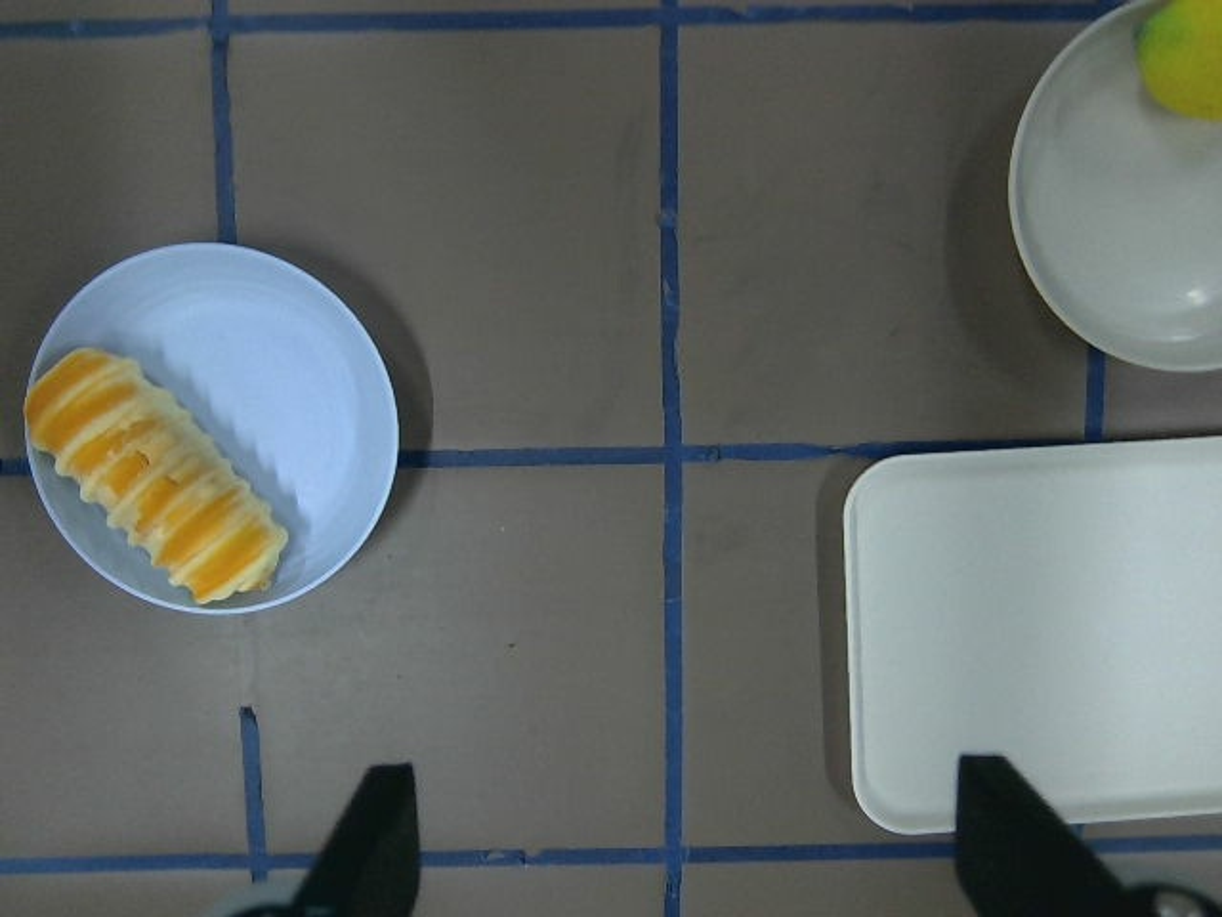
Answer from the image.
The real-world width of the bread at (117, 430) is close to 66 millimetres.
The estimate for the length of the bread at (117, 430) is 159 millimetres.
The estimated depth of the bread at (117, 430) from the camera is 454 millimetres.
